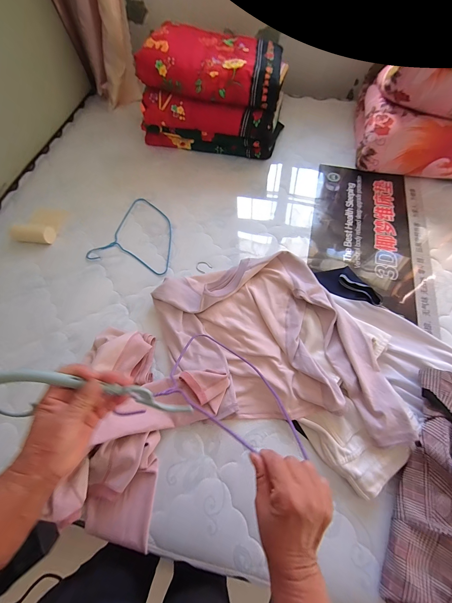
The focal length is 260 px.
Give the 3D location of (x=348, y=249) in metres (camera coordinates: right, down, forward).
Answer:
(0.400, -0.170, 0.837)

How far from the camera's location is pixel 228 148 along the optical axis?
1.044m

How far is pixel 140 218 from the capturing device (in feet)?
3.056

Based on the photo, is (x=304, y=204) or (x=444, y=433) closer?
(x=444, y=433)

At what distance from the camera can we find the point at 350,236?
2.811 ft

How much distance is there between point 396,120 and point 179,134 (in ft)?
2.572

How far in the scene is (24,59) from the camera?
1.029 metres

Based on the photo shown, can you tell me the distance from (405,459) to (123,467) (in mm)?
605

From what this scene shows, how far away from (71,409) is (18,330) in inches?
24.74

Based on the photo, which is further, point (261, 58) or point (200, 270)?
point (261, 58)

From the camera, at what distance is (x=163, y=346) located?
71.4cm

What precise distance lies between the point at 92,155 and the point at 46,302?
71.7cm

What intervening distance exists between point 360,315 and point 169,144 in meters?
1.005

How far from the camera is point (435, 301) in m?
0.731

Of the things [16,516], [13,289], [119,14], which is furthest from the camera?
[119,14]

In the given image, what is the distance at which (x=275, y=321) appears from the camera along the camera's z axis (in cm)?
68.7

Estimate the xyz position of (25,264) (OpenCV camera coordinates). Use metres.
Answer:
(-0.660, -0.121, 0.844)

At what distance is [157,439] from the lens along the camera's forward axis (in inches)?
23.06

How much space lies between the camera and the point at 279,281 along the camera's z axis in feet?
2.391

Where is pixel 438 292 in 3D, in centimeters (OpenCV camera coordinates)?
(61.2, -2.5, 73.9)

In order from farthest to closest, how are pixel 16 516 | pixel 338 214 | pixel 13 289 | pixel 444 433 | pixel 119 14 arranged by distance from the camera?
pixel 119 14, pixel 338 214, pixel 13 289, pixel 444 433, pixel 16 516

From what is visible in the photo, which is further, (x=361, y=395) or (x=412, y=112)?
(x=412, y=112)

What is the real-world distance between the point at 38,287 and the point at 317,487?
876mm
